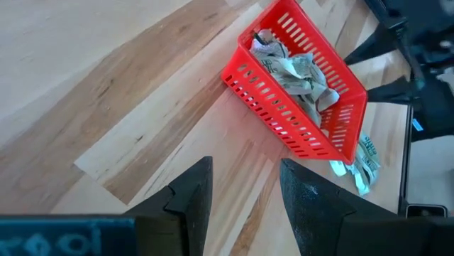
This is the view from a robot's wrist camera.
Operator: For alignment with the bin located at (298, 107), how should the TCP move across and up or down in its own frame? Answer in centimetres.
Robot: 4.7 right, 0.9 up
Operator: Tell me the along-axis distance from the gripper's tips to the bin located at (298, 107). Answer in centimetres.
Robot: 8.7
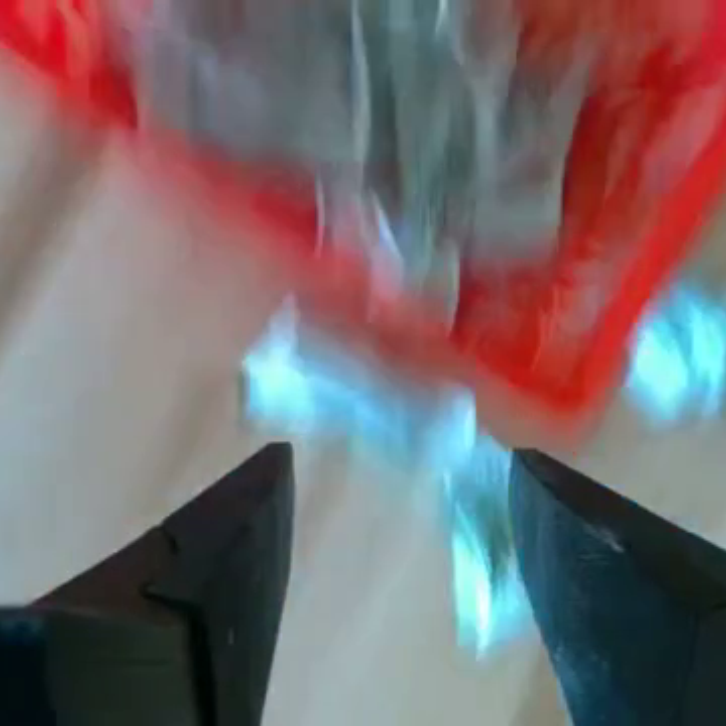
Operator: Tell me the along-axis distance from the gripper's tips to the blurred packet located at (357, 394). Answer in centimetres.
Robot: 7.7
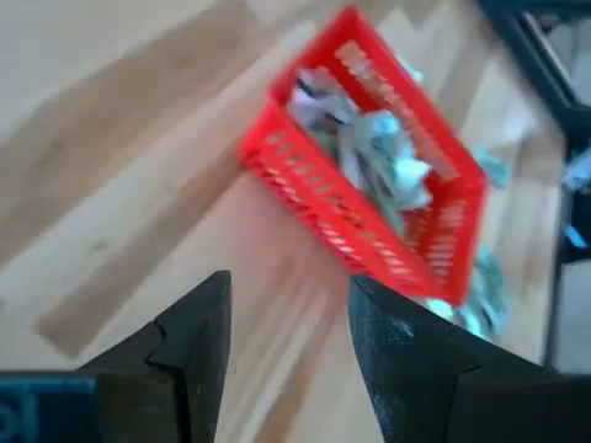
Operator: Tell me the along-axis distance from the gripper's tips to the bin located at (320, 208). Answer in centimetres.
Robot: 10.9
